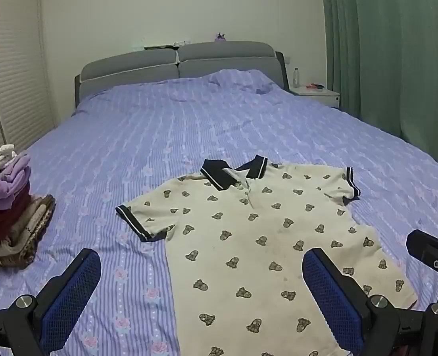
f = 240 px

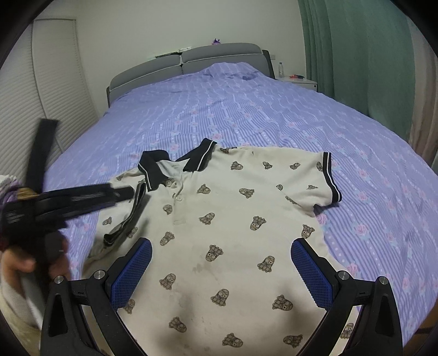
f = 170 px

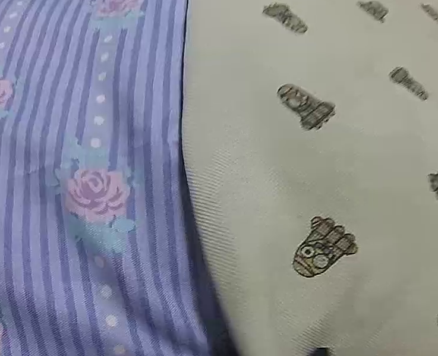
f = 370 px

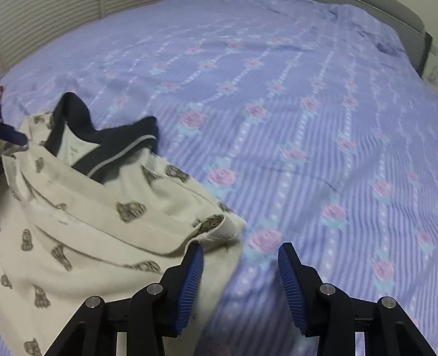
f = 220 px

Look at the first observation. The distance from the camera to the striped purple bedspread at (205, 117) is 99 cm.
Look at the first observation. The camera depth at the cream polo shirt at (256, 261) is 37 cm.
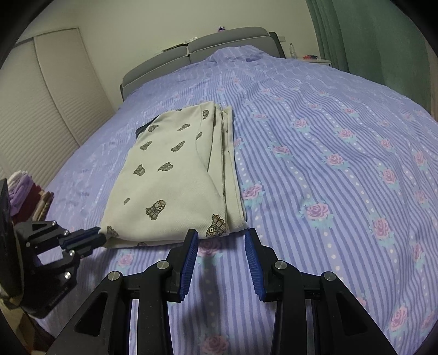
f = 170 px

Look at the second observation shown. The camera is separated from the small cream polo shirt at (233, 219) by 23 cm.
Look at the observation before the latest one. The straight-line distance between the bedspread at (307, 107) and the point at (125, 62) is 28 cm.
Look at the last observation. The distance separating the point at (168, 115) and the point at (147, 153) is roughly 10 cm.
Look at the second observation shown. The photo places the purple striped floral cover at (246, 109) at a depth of 49 cm.
